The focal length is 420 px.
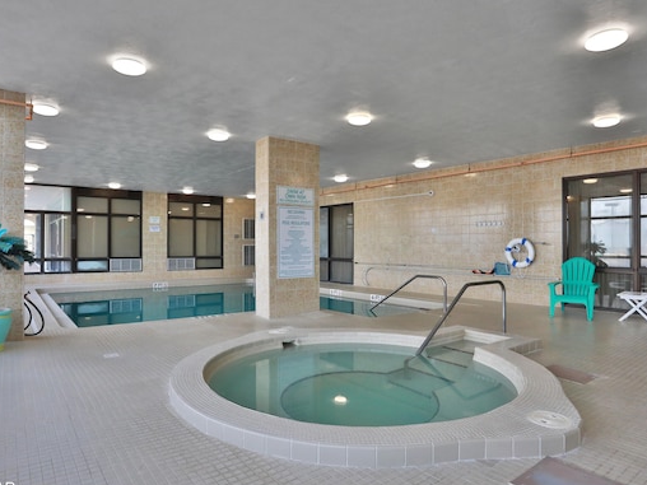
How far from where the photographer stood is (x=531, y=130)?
19.0 feet

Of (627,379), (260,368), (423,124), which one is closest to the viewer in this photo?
(627,379)

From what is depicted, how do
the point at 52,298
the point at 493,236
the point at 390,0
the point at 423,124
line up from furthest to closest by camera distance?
the point at 52,298, the point at 493,236, the point at 423,124, the point at 390,0

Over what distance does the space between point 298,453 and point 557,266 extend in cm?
645

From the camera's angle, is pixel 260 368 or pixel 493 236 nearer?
pixel 260 368

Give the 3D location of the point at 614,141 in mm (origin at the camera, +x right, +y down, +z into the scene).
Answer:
(4371, -1513, 6371)

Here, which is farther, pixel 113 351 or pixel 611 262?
pixel 611 262

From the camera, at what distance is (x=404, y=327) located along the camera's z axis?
17.3 feet

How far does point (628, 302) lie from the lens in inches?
235

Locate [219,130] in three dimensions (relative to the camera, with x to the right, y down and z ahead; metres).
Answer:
(-1.42, -1.54, 5.77)

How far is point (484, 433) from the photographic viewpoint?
7.15ft

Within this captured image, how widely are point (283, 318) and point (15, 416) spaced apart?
3.61 m

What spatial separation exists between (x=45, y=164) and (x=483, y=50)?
840 cm

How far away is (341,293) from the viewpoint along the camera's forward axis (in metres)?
9.96

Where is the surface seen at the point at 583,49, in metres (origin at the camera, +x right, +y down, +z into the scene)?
(2.07, -1.54, 3.36)

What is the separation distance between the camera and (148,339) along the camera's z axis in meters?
4.70

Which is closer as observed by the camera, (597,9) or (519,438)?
(519,438)

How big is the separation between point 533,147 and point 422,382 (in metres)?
4.76

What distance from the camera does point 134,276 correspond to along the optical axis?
12445mm

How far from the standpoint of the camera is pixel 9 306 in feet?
14.3

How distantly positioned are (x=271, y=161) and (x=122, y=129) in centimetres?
210

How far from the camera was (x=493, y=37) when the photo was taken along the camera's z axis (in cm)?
320

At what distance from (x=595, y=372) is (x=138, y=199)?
1211 cm
